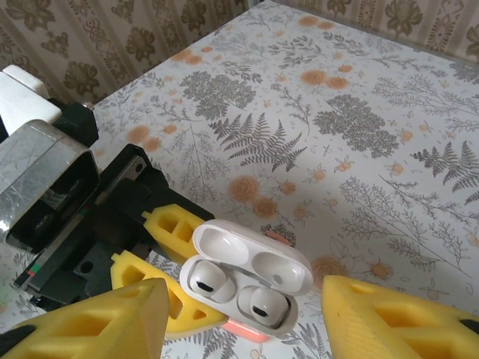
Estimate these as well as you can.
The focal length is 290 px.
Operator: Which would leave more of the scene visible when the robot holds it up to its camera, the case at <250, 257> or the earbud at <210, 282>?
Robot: the earbud
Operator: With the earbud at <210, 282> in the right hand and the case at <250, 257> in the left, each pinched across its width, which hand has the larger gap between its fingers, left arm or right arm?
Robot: left arm
